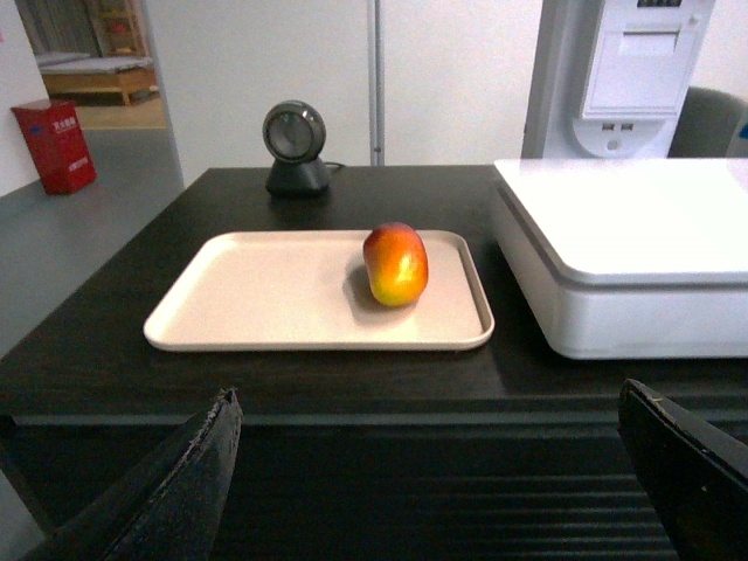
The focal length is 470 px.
Q1. distance the mango and the beige tray
I need it in millimeters.
A1. 131 mm.

Q2. To pick up the mango, how wide is it across, in millimeters?
A2. 56 mm.

Q3. In this picture, how far from the camera is the round black scanner, in millimeters?
A3. 697 mm.

